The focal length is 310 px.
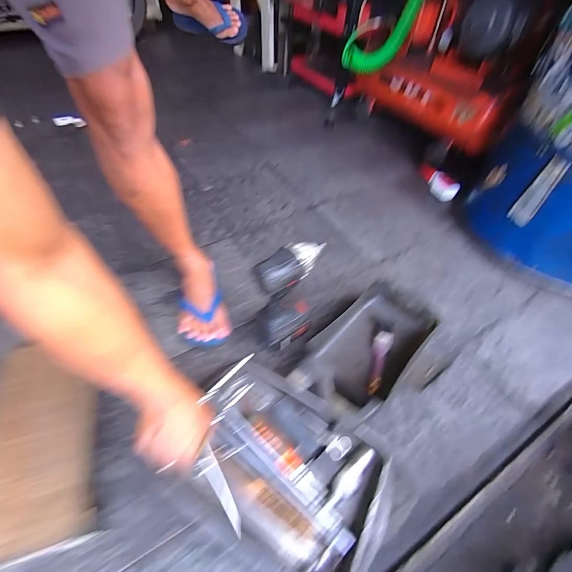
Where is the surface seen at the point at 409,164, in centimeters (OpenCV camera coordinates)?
(48.7, -48.1, 121.8)

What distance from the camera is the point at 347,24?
1291mm

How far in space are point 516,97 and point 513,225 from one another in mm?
443

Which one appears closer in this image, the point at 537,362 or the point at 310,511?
the point at 310,511

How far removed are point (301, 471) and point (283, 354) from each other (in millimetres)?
229

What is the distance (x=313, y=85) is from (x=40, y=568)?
1894mm

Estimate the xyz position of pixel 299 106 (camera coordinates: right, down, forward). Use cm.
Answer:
(6.9, -90.2, 154.8)

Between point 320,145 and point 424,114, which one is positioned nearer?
point 424,114

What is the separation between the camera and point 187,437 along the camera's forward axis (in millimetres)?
416

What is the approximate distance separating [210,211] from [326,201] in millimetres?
398

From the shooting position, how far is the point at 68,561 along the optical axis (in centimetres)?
46.5

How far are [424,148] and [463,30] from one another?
0.364m

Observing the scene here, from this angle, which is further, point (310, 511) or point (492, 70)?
point (492, 70)

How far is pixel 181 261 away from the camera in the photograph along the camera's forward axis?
68.8cm

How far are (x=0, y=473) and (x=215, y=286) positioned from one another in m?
0.458

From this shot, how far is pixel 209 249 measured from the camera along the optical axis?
901 millimetres

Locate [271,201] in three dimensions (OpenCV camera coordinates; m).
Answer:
(-0.050, -0.285, 1.042)

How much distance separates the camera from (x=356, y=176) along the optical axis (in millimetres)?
1213

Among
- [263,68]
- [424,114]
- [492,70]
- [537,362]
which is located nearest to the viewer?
[537,362]

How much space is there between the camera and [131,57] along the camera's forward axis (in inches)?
16.58

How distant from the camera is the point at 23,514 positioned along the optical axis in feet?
1.345

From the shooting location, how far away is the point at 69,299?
27.7 centimetres

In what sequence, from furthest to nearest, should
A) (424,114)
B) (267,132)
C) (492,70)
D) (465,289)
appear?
(267,132) → (424,114) → (492,70) → (465,289)
